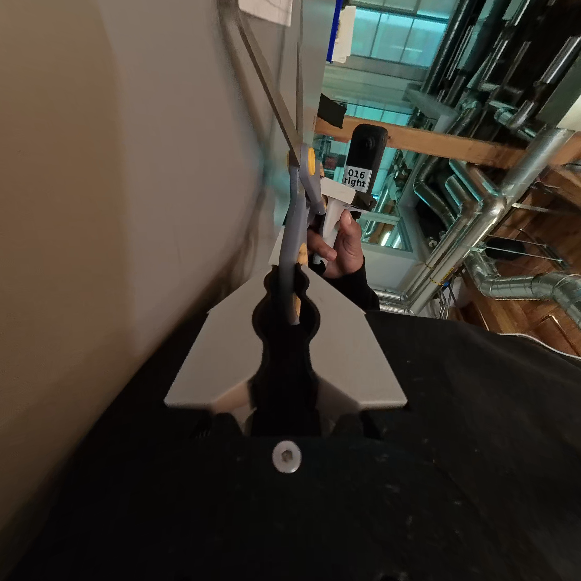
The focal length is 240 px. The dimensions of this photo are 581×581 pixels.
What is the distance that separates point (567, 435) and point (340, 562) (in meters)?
0.270

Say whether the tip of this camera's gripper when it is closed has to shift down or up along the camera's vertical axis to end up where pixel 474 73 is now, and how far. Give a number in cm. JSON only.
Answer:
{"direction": "up", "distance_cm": 341.4}

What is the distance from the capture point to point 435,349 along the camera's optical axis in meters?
0.260

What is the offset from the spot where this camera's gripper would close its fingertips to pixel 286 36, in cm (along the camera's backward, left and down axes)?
(-1.1, 0.3, -15.6)

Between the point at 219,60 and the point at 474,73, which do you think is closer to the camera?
the point at 219,60

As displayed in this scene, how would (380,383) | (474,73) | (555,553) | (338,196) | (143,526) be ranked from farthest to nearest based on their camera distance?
(474,73) > (338,196) > (555,553) > (380,383) > (143,526)

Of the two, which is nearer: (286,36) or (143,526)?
(143,526)

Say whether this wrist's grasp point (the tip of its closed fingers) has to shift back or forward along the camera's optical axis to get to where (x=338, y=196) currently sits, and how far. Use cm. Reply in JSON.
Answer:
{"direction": "forward", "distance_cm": 9.6}

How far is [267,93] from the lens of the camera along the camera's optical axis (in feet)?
0.359

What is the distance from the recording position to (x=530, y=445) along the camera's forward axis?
18.2 centimetres

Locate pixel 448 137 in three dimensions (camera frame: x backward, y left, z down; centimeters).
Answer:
(-242.5, -157.0, -151.9)

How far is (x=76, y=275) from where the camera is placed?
4.7cm

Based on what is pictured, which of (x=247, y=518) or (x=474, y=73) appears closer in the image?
(x=247, y=518)

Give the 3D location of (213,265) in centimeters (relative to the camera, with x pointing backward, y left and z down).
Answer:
(-11.6, 3.7, -1.2)

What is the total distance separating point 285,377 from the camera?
22.0 centimetres

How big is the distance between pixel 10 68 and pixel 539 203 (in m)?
3.871

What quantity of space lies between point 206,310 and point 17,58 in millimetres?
96

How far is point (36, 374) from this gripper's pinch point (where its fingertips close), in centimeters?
12.2

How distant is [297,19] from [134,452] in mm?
273

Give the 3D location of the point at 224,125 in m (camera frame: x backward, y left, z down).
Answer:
(-0.098, 0.026, -0.066)

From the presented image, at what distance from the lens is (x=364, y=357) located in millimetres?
77

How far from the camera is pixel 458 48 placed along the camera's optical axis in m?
4.167

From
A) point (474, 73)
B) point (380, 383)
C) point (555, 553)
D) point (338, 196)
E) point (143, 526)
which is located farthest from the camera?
point (474, 73)

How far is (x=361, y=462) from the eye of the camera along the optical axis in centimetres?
4.9

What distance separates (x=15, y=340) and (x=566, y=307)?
93.10 inches

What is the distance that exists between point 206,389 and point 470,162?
3.588 m

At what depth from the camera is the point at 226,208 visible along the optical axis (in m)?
0.118
